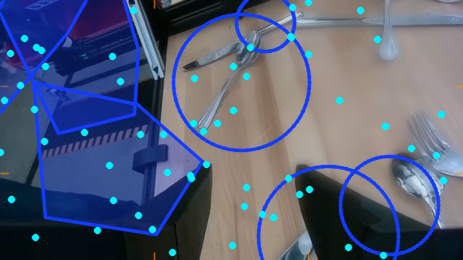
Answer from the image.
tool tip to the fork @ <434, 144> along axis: 12.0 cm.
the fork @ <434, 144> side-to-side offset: 19.4 cm right.
